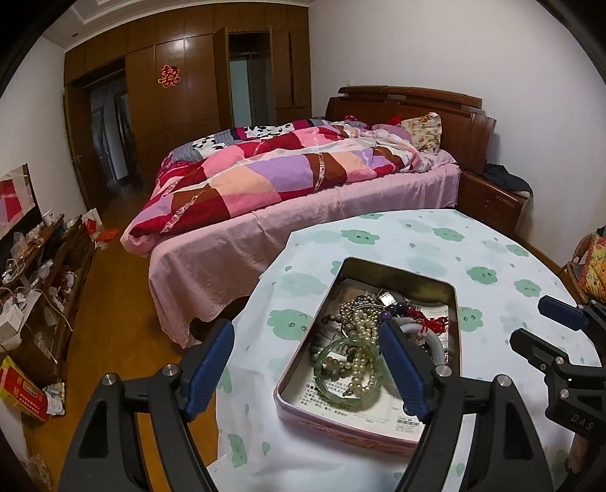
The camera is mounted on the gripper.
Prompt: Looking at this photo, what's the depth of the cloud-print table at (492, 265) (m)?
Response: 0.322 m

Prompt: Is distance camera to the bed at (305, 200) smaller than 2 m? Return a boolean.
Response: true

